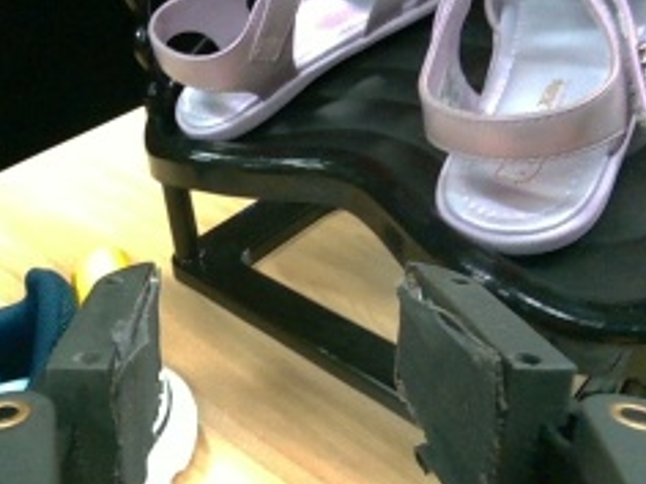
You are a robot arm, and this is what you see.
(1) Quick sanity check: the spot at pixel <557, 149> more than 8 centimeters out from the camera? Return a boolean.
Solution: true
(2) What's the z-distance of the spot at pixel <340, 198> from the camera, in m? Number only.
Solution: 0.252
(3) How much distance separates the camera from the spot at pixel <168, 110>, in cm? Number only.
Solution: 30.9
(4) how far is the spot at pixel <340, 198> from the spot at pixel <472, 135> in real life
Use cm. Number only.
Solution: 7.9
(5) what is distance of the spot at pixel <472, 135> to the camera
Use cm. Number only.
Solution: 18.3
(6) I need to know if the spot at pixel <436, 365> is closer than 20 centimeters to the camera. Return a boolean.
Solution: true
